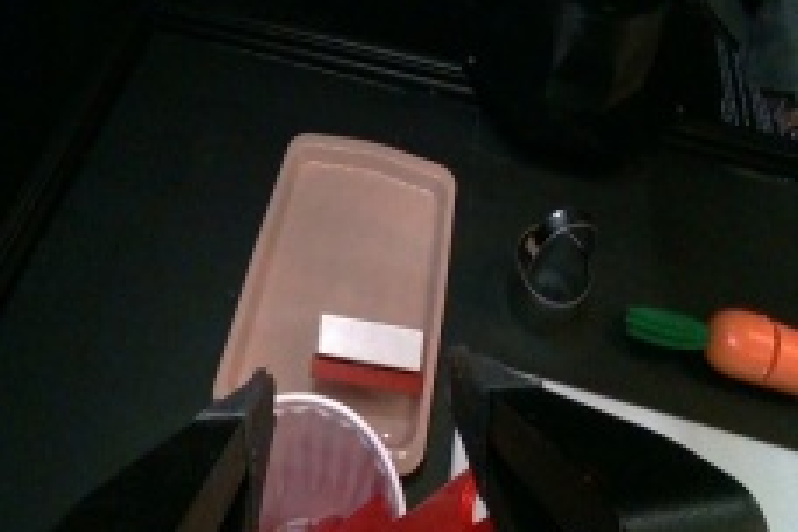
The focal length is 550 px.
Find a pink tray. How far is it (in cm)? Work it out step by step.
Pixel: (358, 229)
Endpoints: (248, 267), (440, 323)
Apparent size = sqrt((440 - 248)**2 + (323 - 267)**2) = 200 px
Actual size ~ 14.7 cm
Depth = focal length * actual size / apparent size = 550 * 14.7 / 200 = 40.4 cm
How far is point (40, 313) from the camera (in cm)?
40.7
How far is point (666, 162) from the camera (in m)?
0.49
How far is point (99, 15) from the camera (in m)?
0.49
